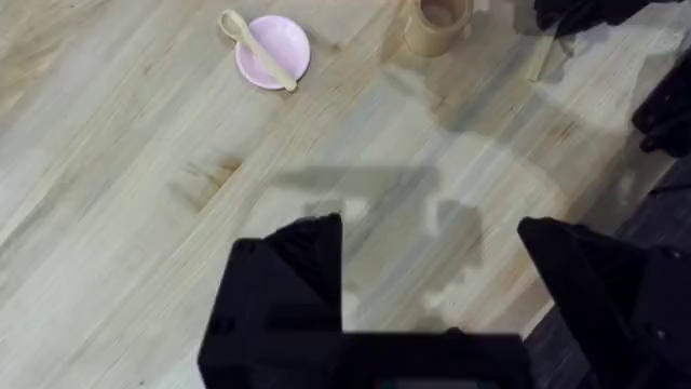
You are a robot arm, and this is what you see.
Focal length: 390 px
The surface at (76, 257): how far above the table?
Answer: Its height is 0mm.
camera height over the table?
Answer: The camera is at 430mm.
